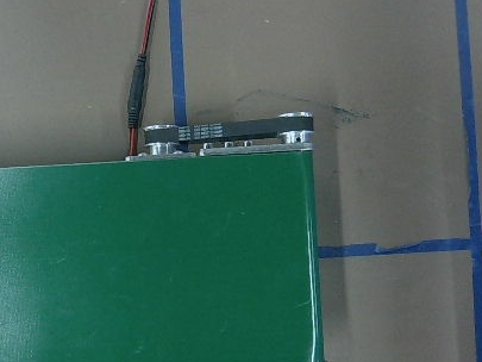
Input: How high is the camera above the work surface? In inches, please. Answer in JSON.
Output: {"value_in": 17.7}
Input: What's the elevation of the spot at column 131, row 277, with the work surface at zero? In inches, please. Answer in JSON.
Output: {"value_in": 2.6}
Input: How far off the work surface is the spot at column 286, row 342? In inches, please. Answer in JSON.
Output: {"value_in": 2.7}
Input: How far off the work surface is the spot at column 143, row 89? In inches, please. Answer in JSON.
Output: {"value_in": 0.0}
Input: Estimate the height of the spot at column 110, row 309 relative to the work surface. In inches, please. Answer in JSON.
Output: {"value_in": 2.6}
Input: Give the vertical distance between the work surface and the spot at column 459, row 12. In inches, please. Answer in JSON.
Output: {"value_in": 0.0}
